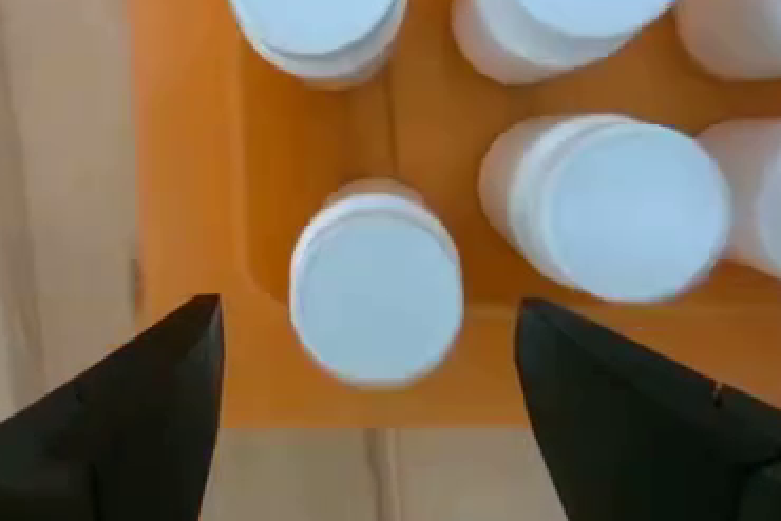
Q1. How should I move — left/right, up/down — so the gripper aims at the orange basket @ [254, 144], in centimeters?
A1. Left: 2.8 centimetres / up: 0.2 centimetres

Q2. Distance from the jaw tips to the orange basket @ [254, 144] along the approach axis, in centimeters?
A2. 10.8 centimetres

